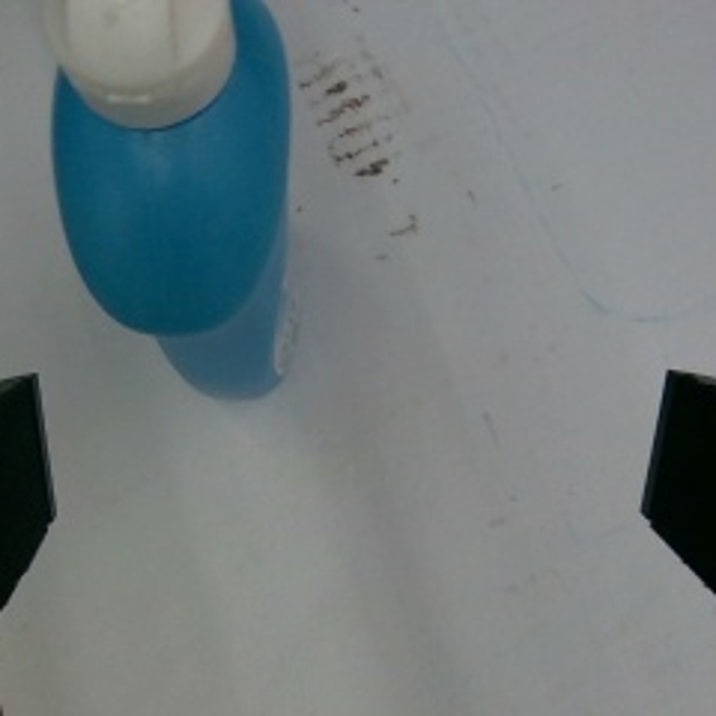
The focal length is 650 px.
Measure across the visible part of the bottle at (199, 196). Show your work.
Real size ≈ 4.8 cm
Opposite edges: (62, 200), (286, 195)
Size in pixels = √((286 - 62)² + (200 - 195)²) = 224 px
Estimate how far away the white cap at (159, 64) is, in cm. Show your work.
Real size ≈ 3.0 cm
Opposite edges: (61, 64), (231, 64)
Size in pixels = 231 - 61 = 170 px
Distance from the camera = focal length × real size / size in pixels = 650 × 3.0 / 170 = 11.5 cm
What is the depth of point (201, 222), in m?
0.133
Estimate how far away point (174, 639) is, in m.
0.275
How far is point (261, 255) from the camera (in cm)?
14.8
